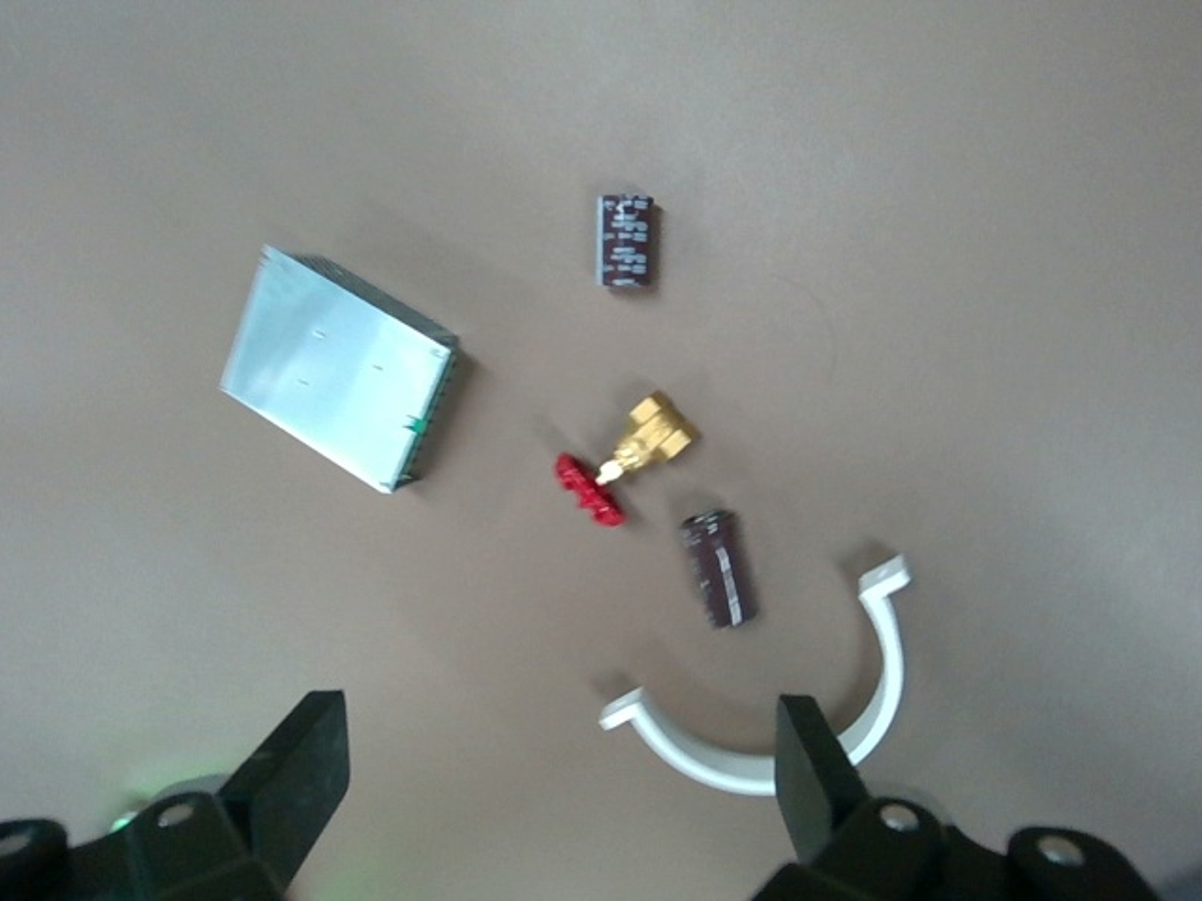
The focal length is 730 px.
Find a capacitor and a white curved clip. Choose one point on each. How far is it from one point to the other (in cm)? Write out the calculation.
Capacitor: at (716, 565), depth ≈ 40.4 cm
White curved clip: at (887, 680), depth ≈ 38.9 cm
Gap in the image plane ≈ 10.8 cm
Depth gap = 40.4 − 38.9 = 1.5 cm
Total distance = √(gap in the image plane² + depth gap²) = √(10.8² + 1.5²) = 10.9 cm
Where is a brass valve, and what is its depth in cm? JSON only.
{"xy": [628, 458], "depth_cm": 40.2}
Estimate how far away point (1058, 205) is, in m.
0.34
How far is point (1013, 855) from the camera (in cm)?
9.7
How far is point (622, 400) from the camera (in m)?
0.42
